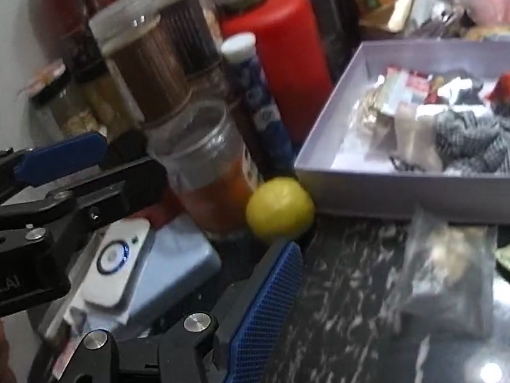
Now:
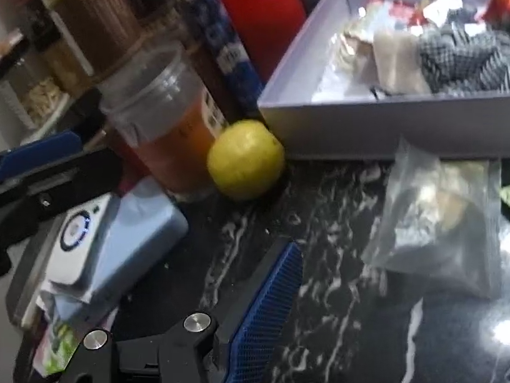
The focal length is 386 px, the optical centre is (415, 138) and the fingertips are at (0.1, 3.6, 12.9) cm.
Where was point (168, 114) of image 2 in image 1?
[213, 167]
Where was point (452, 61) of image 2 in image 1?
[462, 141]
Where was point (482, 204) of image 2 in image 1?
[481, 262]
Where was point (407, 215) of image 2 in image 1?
[422, 270]
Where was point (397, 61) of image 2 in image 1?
[415, 137]
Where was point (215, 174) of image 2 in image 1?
[252, 223]
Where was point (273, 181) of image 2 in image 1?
[304, 232]
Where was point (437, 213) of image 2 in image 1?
[446, 269]
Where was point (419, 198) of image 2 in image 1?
[431, 256]
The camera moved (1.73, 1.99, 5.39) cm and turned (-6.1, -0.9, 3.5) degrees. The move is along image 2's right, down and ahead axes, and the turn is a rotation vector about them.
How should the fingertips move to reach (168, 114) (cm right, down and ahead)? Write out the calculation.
Same point in image 1: (213, 167)
Lens distortion: too large to triangulate
Depth ≈ 23.4 cm
Right of the camera ≈ -17.7 cm
Down from the camera ≈ -1.8 cm
Offset = (right, down, depth) − fingertips = (-17.7, -1.8, 23.4) − (0.1, 3.6, 12.9) = (-17.8, -5.4, 10.5) cm
Between the fingers? no
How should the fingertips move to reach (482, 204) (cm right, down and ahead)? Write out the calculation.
Same point in image 1: (481, 262)
Lens distortion: too large to triangulate
Depth ≈ 22.1 cm
Right of the camera = (x − centre x) × depth / focal length = (482 − 415) × 22.1 / 386 = 3.8 cm
Down from the camera = (y − centre y) × depth / focal length = (204 − 138) × 22.1 / 386 = 3.8 cm
Offset = (right, down, depth) − fingertips = (3.8, 3.8, 22.1) − (0.1, 3.6, 12.9) = (3.7, 0.2, 9.2) cm
Between the fingers? no
